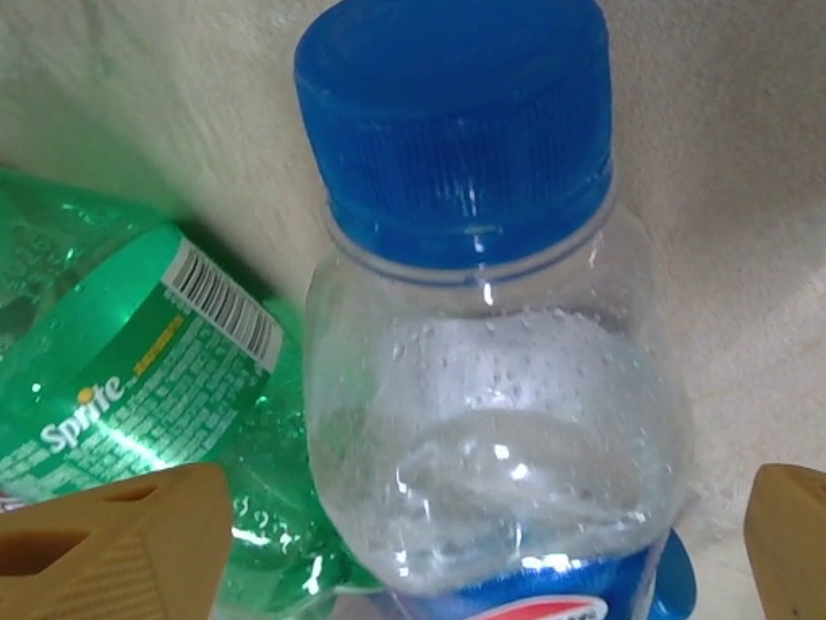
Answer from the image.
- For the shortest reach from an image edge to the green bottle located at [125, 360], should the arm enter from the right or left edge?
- left
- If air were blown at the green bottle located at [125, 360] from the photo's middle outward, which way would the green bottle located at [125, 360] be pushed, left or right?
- left
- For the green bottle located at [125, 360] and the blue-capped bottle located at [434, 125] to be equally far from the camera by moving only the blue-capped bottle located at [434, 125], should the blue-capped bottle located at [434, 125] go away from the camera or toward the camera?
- away from the camera
